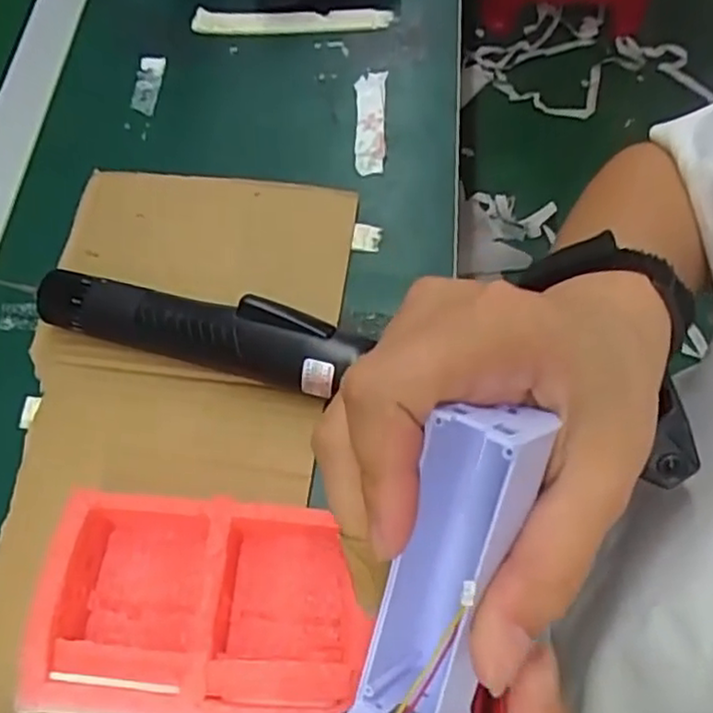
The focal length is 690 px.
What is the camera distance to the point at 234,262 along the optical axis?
42.9 cm

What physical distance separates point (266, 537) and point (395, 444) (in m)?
0.193

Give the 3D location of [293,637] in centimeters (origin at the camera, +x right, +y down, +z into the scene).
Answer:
(-3.0, 13.2, 31.8)

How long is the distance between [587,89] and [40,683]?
1567 millimetres

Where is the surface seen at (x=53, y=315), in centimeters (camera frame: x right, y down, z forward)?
(-17.1, -2.3, 39.1)

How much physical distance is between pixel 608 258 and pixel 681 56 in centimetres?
159.9

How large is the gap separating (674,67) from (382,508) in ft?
5.654

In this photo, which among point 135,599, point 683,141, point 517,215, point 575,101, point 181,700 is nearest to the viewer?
point 181,700

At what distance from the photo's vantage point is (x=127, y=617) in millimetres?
322

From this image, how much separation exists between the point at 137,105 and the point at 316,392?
0.272 metres

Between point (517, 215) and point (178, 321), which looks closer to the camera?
point (178, 321)

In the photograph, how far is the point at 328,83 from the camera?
50.6cm

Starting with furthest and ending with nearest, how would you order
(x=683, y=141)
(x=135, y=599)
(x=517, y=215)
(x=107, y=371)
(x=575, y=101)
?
(x=575, y=101), (x=517, y=215), (x=107, y=371), (x=683, y=141), (x=135, y=599)

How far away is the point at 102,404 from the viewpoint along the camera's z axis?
39.0cm

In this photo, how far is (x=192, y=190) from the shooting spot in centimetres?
44.8

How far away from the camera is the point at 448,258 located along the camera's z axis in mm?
438

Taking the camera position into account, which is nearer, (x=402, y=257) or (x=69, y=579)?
(x=69, y=579)

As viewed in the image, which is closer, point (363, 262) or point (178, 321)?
point (178, 321)

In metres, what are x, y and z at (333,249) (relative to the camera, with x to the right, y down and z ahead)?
(-0.015, -0.067, 0.434)

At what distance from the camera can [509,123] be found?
1.446 meters

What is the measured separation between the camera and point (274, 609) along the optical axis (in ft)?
1.063

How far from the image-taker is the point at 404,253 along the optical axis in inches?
17.31

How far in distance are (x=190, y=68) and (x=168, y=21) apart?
0.128ft
